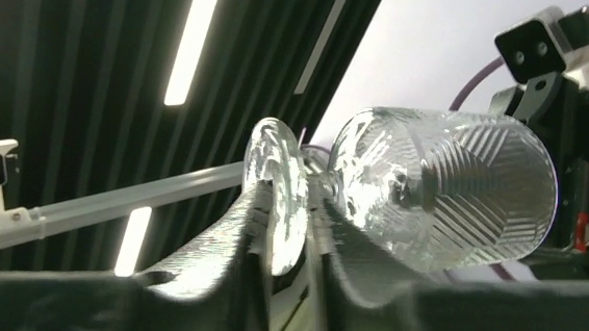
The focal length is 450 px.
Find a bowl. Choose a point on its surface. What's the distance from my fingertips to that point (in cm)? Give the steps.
Where the fingertips would meet: pixel (288, 186), depth ≈ 14.9 cm
Bowl: pixel (449, 182), depth ≈ 17.5 cm
Forward = object depth - fingertip depth = 17.5 - 14.9 = 2.6 cm
Right of the fingertips ≈ 6.1 cm
Down from the fingertips ≈ 0.2 cm
Distance = √(forward² + right² + down²) = √(2.6² + 6.1² + 0.2²) = 6.6 cm
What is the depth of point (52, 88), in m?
1.761
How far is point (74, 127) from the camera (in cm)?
191.7
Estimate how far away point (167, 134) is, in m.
2.250
